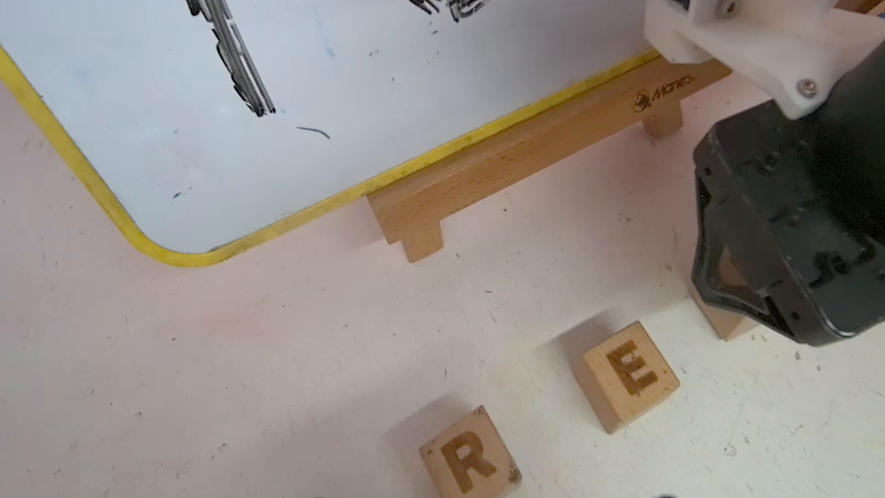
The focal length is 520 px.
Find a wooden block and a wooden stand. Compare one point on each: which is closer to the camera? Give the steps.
Wooden block: pixel (468, 461), depth ≈ 19.2 cm
Wooden stand: pixel (642, 97), depth ≈ 24.1 cm
Depths: 19.2 < 24.1
Closer: wooden block
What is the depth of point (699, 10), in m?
0.183
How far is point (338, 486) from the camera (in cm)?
21.7
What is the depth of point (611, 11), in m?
0.237
